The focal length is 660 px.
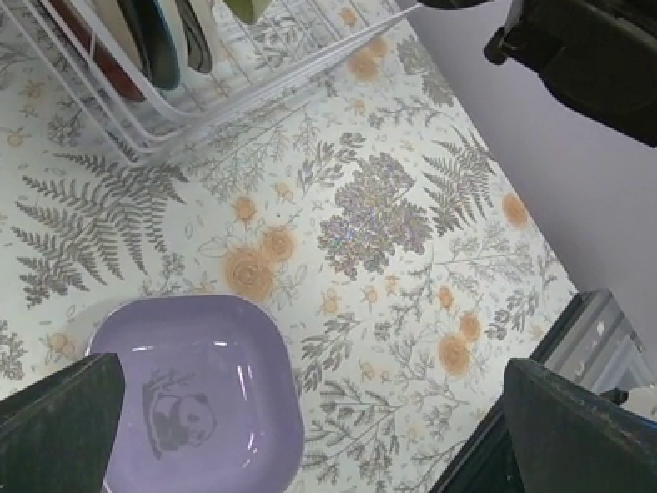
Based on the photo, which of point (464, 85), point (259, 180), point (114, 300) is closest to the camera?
point (114, 300)

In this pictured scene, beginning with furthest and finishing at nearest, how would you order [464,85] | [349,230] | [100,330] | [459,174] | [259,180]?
[464,85]
[459,174]
[349,230]
[259,180]
[100,330]

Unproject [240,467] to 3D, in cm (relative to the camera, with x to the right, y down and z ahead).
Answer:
(-6.0, 15.1, 43.8)

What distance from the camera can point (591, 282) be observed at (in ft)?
2.626

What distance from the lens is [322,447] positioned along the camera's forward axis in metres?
0.491

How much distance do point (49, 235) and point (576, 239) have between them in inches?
23.59

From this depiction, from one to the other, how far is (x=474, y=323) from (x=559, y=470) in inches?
21.18

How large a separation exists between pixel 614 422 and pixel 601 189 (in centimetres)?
69.8

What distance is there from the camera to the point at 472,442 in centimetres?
58.6

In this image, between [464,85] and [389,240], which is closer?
[389,240]

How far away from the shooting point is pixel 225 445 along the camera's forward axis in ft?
1.451

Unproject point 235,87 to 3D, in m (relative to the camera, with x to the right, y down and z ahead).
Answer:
(-0.079, -0.135, 0.566)

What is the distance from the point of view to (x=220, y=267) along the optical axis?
49.5 centimetres

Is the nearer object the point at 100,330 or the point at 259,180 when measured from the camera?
the point at 100,330

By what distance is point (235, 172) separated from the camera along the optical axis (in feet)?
1.751

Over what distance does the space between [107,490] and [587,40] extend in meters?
0.346

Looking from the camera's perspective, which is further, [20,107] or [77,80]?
[77,80]

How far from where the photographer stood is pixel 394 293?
1.939ft

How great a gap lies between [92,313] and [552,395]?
364 millimetres

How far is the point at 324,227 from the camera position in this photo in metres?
0.569

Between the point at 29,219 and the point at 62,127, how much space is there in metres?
0.075

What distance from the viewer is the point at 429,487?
53.8 centimetres

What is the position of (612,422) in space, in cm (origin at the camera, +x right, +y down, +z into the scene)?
(4.4, 2.7, 10.0)
